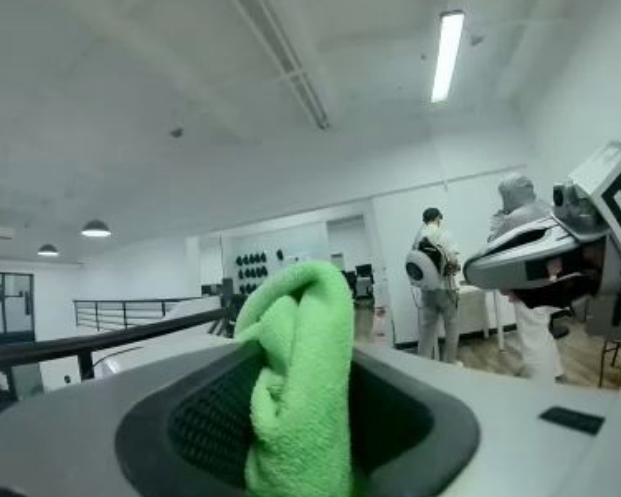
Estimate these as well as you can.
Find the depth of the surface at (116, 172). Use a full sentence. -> Looking through the camera, the surface at (116, 172) is about 3.9 metres away.
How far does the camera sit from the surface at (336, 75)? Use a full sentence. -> The camera is separated from the surface at (336, 75) by 2.7 metres.
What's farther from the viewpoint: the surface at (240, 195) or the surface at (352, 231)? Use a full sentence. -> Checking the surface at (240, 195) against the surface at (352, 231), the farther from the camera turns out to be the surface at (352, 231).
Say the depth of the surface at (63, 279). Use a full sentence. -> The camera sees the surface at (63, 279) at a depth of 5.0 metres.
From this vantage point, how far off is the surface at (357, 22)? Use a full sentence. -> The range from the camera to the surface at (357, 22) is 1.9 metres.
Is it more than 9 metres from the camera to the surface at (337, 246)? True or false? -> False
